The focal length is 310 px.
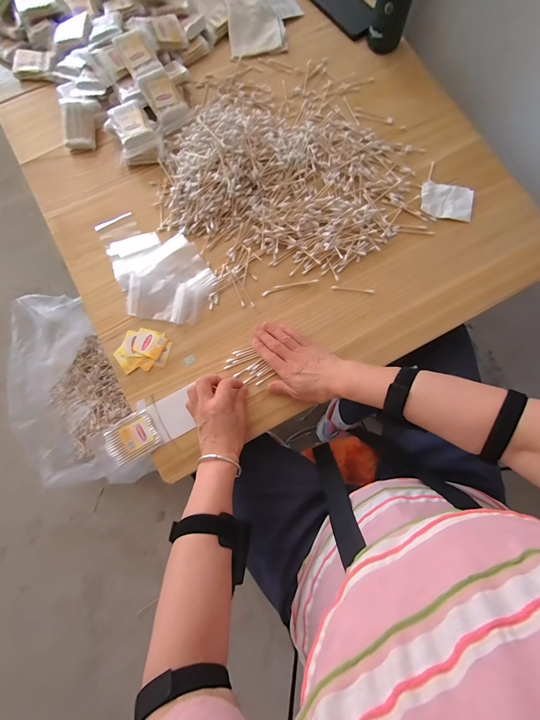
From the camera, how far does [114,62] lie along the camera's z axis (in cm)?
52.7

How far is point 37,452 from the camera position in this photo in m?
0.84

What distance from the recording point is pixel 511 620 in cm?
16.4

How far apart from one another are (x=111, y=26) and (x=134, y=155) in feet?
0.78

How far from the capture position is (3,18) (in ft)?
1.84

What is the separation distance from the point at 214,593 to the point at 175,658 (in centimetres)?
5.7

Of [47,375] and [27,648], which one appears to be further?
[27,648]

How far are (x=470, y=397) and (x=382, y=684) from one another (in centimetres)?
25.2

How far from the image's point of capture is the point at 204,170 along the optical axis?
1.601 ft

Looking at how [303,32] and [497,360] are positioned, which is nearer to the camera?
[303,32]

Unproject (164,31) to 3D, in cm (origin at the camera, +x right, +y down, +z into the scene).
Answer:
(-18.6, -58.1, 54.2)

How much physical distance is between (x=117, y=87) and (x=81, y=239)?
0.28 m

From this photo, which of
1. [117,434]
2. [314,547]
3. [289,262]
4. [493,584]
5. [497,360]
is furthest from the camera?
[497,360]

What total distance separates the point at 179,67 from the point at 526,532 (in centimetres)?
79.2

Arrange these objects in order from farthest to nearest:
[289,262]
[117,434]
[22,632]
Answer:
[22,632], [289,262], [117,434]

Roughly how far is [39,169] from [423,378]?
0.72 metres

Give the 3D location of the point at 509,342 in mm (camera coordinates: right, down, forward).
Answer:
(580, -42, 743)

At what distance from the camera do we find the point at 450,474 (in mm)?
420

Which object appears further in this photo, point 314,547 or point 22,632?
point 22,632

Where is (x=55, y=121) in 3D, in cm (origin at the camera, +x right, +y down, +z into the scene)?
(-39.4, -43.9, 56.5)

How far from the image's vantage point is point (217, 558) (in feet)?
1.06

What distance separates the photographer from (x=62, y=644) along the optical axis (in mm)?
1053

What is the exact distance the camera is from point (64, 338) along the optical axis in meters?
0.84
